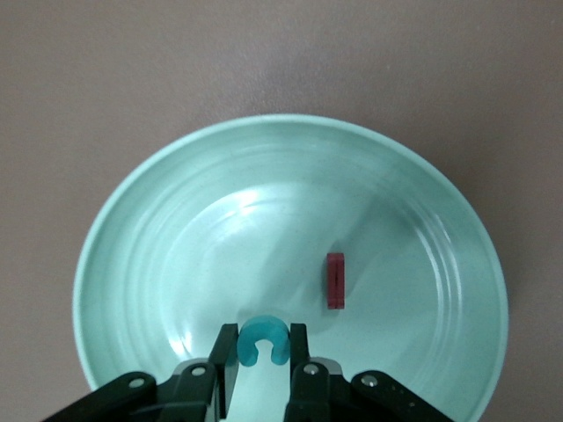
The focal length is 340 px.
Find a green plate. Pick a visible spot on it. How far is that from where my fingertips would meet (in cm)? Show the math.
Where the fingertips would meet: pixel (262, 343), depth ≈ 16.4 cm
Green plate: pixel (158, 229), depth ≈ 16.6 cm
Forward = object depth - fingertip depth = 16.6 - 16.4 = 0.2 cm
Right of the fingertips ≈ -5.1 cm
Down from the fingertips ≈ -5.5 cm
Straight-line distance = √(forward² + right² + down²) = √(0.2² + (-5.1)² + (-5.5)²) = 7.5 cm
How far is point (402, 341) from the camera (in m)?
0.170
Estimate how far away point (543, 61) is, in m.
0.153
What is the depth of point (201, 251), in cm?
16.9
